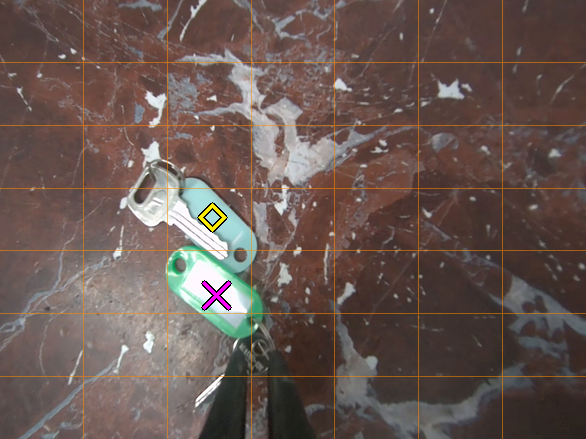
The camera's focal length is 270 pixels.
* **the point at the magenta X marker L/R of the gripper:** left
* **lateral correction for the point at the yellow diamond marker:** left 17mm
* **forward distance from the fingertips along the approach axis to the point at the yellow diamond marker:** 47mm
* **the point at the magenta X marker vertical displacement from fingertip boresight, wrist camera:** up 4mm
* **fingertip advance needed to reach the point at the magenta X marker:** 27mm
